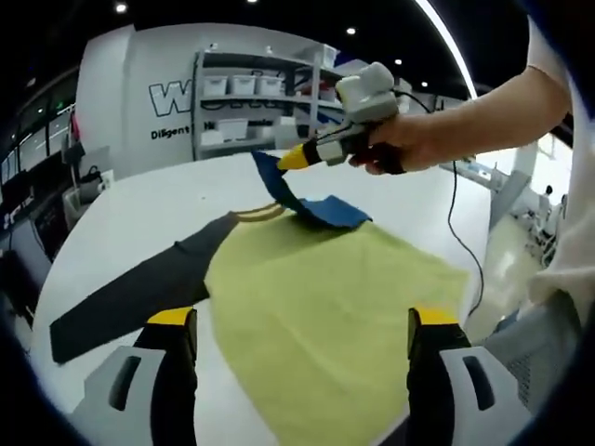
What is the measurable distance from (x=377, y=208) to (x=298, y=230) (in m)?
0.24

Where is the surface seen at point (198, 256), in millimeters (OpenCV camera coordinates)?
(-163, 54, 279)

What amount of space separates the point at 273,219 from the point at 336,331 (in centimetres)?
25.8

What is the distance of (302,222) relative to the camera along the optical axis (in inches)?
15.58

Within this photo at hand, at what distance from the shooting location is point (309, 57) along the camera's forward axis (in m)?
2.20

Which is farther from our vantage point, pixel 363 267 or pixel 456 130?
pixel 363 267

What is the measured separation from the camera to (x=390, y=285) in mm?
254

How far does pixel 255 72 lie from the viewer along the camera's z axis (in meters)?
2.19

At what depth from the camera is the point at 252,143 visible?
2161mm

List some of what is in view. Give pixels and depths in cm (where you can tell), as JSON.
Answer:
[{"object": "black cable", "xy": [449, 216]}, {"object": "white table", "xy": [139, 204], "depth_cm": 43.6}, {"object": "blue sleeve", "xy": [321, 206], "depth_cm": 46.6}]

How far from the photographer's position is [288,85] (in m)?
2.58

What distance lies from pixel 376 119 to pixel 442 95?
590.6cm

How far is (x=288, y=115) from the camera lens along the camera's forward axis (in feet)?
9.28

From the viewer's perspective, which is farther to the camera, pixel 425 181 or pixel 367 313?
pixel 425 181

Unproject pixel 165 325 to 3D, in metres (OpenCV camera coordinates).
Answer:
(-0.068, 0.051, 0.071)

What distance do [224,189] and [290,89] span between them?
290.7 cm

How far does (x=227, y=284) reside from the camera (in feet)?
0.78

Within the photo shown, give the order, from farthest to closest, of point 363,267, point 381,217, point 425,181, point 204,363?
point 425,181
point 381,217
point 363,267
point 204,363
